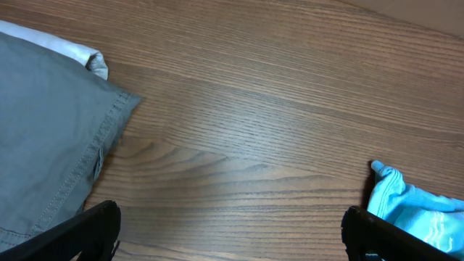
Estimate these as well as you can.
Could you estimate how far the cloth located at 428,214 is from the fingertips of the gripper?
34.7 cm
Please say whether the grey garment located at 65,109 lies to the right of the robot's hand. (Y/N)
N
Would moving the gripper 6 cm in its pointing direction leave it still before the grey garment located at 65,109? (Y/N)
Y
